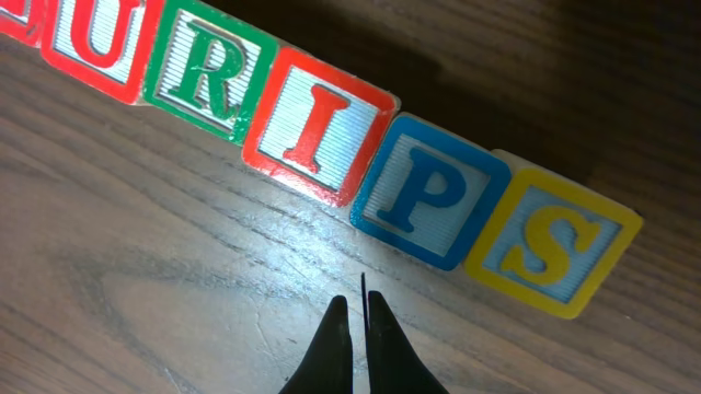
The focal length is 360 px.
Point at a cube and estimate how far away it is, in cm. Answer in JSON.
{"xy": [436, 181], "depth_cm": 8.2}
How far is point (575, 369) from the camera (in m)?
0.120
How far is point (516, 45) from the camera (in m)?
0.099
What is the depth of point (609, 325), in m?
0.114
